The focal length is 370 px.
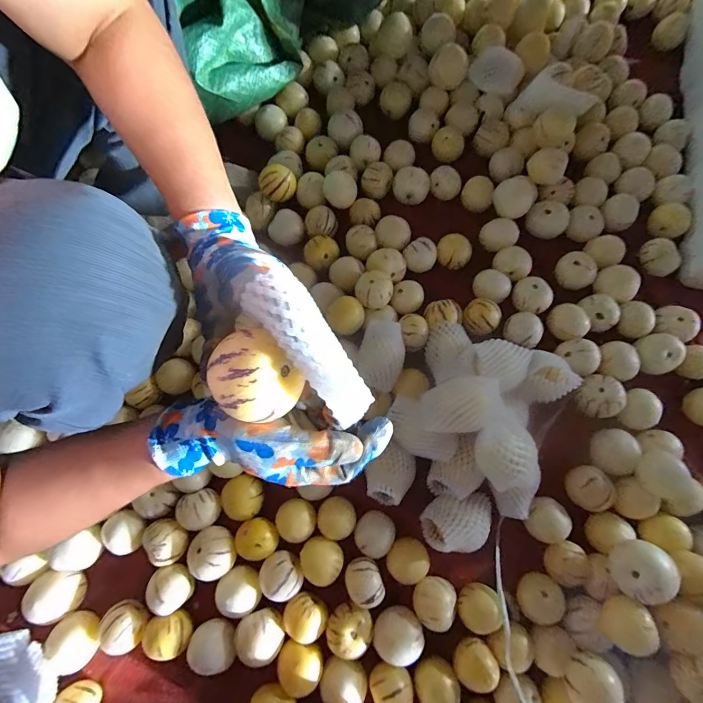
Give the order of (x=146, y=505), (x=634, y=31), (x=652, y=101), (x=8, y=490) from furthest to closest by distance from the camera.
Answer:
(x=634, y=31) → (x=652, y=101) → (x=146, y=505) → (x=8, y=490)

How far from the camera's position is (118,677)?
468mm

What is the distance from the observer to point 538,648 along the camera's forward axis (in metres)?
0.449

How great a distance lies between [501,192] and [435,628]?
24.54 inches

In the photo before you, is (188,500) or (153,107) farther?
(188,500)

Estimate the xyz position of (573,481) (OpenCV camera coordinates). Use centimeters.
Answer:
(30.2, 17.7, 50.0)

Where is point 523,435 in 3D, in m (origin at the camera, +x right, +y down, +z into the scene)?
(0.201, 0.098, 0.430)

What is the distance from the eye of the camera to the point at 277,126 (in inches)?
25.64

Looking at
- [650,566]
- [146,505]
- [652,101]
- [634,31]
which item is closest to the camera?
[650,566]

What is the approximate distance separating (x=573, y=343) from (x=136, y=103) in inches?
22.43

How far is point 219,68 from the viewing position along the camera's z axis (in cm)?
54.6

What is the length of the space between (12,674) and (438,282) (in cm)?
72.8

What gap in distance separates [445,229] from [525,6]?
42.4 centimetres

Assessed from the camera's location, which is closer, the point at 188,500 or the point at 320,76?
the point at 188,500

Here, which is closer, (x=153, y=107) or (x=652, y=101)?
(x=153, y=107)

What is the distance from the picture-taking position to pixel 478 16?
0.652 m

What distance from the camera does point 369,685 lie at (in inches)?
17.12

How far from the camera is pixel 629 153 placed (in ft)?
2.024

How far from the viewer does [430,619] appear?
0.436 m

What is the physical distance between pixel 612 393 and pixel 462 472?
236 mm

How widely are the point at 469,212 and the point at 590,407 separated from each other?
35.0 centimetres

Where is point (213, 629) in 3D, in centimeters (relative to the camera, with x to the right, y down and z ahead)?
(-17.1, 34.4, 45.5)

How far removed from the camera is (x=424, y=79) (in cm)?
65.4
